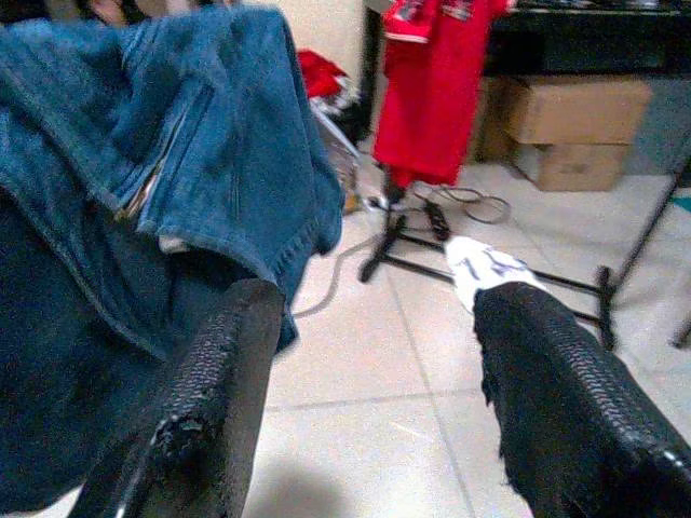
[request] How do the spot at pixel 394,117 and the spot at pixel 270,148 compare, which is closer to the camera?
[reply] The spot at pixel 270,148
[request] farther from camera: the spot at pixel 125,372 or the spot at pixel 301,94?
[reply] The spot at pixel 301,94
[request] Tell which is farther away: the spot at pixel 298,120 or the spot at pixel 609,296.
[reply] The spot at pixel 609,296
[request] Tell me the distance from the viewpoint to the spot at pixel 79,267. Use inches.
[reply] 7.7 inches
